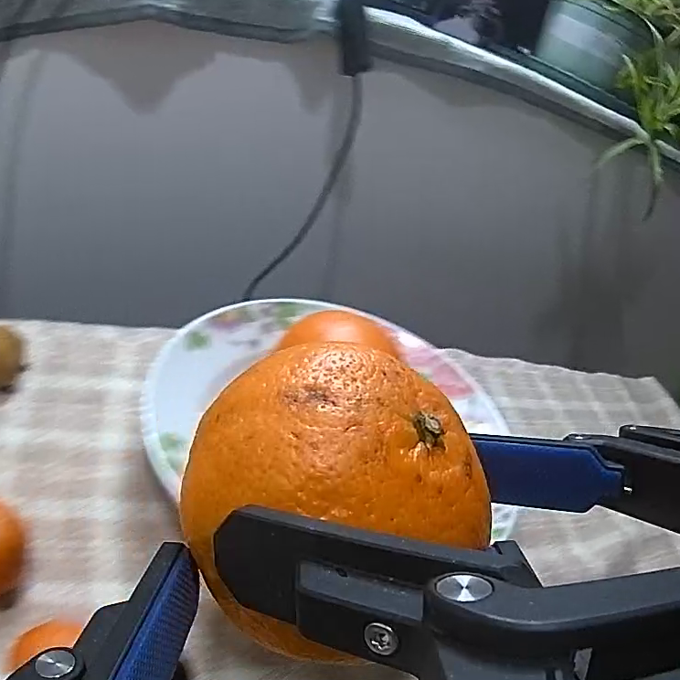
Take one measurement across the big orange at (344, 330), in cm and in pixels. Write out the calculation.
Physical size ≈ 4.6 cm
Endpoints: (289, 326), (391, 335)
Size in pixels = √((391 − 289)² + (335 − 326)²) = 102 px
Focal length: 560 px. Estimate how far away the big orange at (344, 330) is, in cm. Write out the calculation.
Depth = focal length × physical size / size in pixels = 560 × 4.6 / 102 = 25.3 cm
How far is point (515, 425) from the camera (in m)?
0.352
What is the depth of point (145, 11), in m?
0.275
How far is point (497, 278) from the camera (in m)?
0.546
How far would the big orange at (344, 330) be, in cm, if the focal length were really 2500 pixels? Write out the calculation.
Depth = focal length × physical size / size in pixels = 2500 × 4.6 / 102 = 112.7 cm
